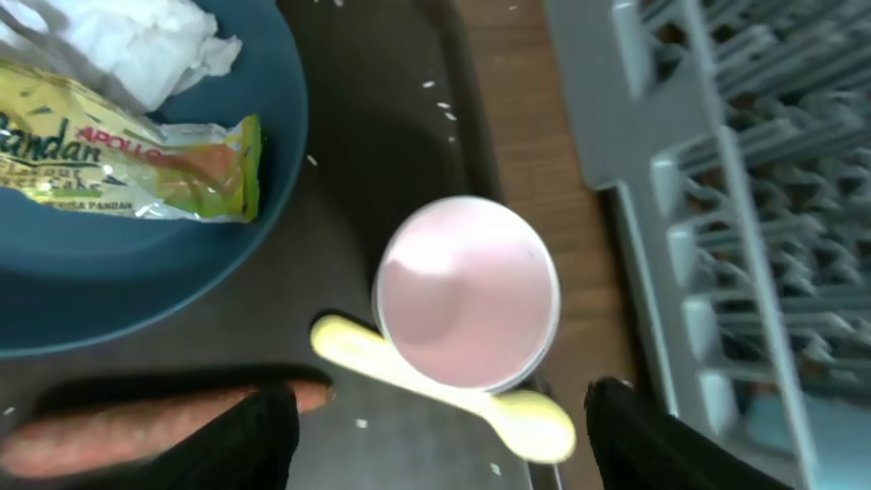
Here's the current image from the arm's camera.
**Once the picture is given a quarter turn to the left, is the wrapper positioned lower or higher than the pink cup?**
Lower

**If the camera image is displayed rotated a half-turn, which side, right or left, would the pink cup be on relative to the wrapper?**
Left

